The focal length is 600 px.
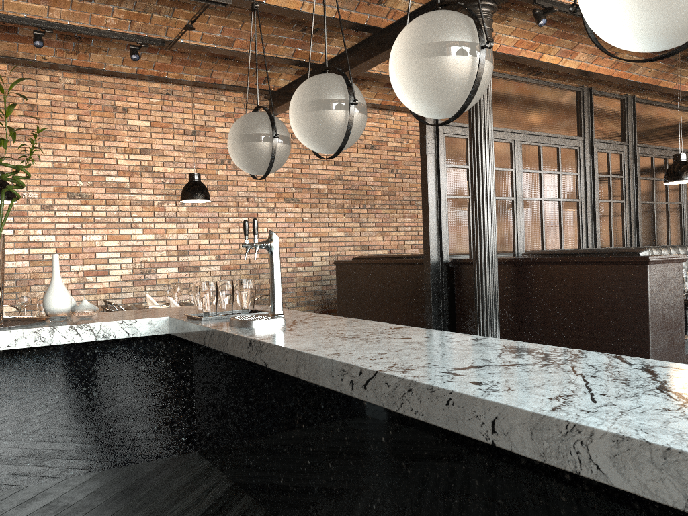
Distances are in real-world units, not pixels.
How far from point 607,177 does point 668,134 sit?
4.98 ft

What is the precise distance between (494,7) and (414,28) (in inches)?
138

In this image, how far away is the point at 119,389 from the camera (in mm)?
3587

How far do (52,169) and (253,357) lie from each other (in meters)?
5.65

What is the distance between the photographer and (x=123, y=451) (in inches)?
142

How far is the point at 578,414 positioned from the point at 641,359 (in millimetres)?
673

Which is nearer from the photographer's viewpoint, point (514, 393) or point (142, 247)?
point (514, 393)

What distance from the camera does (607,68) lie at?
7.81 meters

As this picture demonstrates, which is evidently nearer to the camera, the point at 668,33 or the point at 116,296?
the point at 668,33

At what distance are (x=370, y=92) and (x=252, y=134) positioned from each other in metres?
6.06

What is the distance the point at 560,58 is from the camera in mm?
7310

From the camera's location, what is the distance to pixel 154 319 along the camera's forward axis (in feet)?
11.5

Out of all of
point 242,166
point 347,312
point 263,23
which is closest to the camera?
point 242,166

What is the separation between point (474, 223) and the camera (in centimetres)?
498

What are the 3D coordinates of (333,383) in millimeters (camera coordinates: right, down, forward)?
(-34, 405, 1926)

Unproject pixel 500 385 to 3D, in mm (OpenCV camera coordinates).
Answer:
(390, 316, 1480)

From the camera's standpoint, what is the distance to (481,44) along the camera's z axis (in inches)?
70.5

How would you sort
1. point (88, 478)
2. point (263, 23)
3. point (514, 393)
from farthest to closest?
point (263, 23), point (88, 478), point (514, 393)

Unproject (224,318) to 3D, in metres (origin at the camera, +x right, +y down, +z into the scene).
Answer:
(-0.66, 0.34, 3.31)

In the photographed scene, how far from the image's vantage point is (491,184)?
16.2ft

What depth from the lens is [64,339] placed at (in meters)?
3.25

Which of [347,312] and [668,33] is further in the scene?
[347,312]

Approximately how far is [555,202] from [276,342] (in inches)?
203
